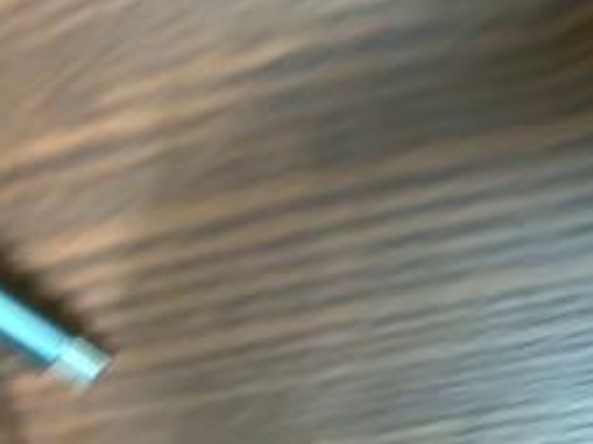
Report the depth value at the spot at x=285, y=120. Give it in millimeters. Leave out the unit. 121
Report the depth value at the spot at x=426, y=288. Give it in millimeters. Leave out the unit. 124
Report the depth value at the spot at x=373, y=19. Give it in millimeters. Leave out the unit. 112
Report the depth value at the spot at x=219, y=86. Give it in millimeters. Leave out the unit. 122
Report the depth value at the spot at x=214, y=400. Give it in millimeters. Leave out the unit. 143
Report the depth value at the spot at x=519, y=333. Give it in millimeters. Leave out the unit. 122
